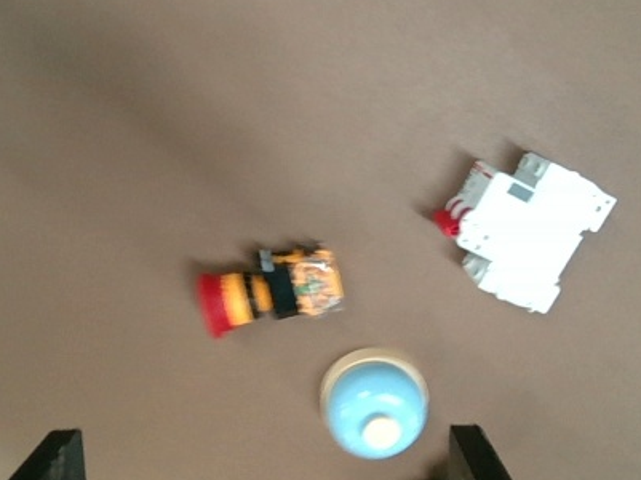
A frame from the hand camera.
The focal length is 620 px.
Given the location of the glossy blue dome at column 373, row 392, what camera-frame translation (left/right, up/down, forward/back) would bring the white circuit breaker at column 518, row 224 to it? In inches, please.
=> 2.9 inches left, 3.8 inches down, 1.1 inches forward
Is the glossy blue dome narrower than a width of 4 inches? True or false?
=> true
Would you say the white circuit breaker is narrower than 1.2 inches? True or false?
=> false
